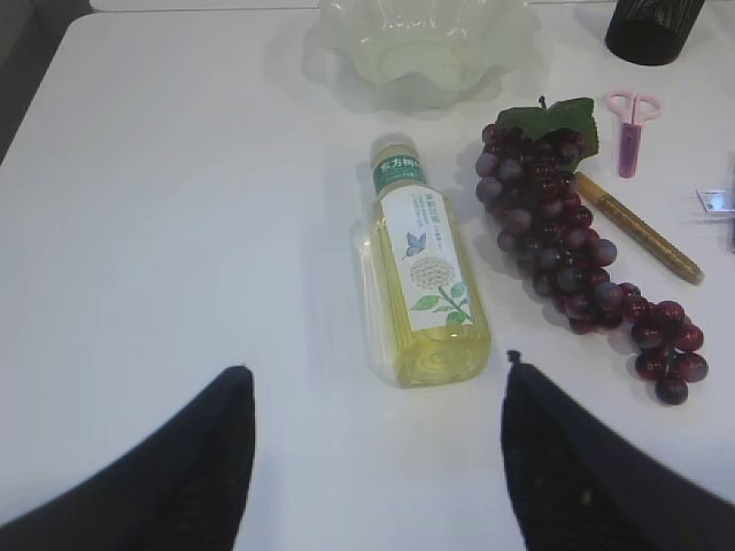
The width of the bottle seen at (438, 324) is 5.9 centimetres.
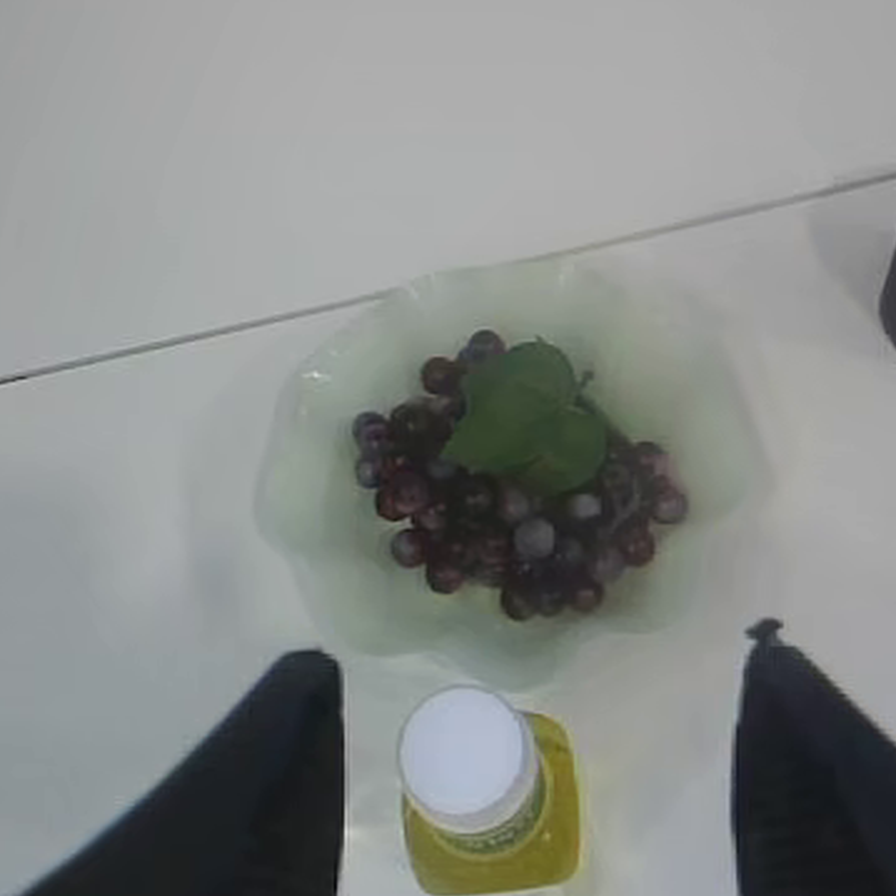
The width of the grape-filled pale green plate seen at (650, 348) is 24.1 centimetres.
